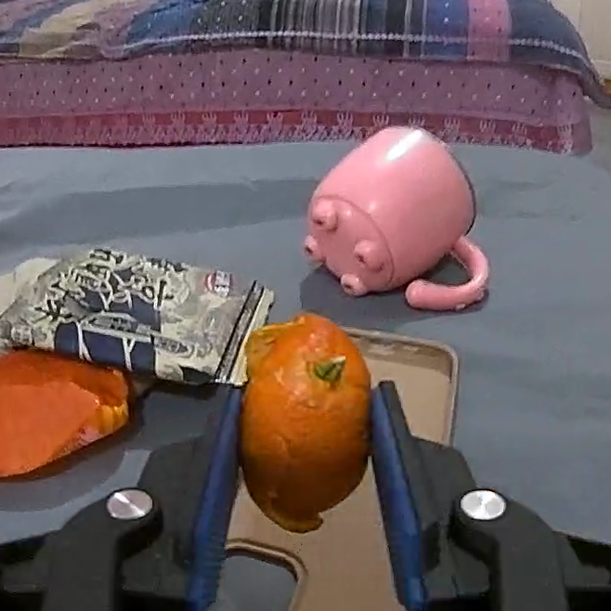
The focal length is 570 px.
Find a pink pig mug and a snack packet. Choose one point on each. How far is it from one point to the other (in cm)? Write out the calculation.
Pink pig mug: at (390, 220), depth ≈ 27.9 cm
Snack packet: at (144, 313), depth ≈ 24.9 cm
Offset in the image plane ≈ 12.2 cm
Depth offset = 27.9 - 24.9 = 3.0 cm
Total distance = √(offset in the image plane² + depth offset²) = √(12.2² + 3.0²) = 12.6 cm
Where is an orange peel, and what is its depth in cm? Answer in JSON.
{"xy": [7, 421], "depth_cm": 21.0}
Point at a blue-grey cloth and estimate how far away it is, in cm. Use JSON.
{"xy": [562, 308], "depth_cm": 28.1}
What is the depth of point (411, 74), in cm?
110.8
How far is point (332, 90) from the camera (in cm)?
116.2
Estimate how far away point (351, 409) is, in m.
0.11
